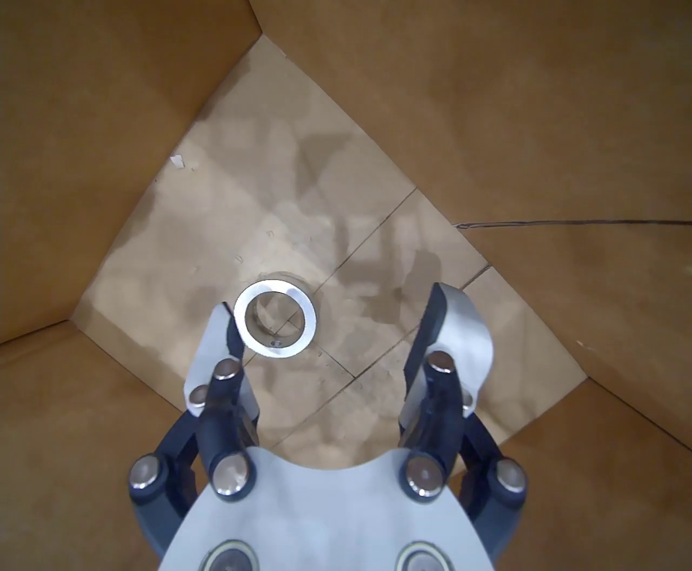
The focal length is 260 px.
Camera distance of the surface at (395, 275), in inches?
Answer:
About 6.5 in
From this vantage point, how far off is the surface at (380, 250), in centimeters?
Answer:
About 16.2 cm
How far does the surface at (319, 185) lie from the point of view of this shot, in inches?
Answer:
About 6.1 in
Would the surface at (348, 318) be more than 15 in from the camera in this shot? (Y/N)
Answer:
N
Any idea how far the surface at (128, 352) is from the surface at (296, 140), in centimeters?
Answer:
About 19.1 cm
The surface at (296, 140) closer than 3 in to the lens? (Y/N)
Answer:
N
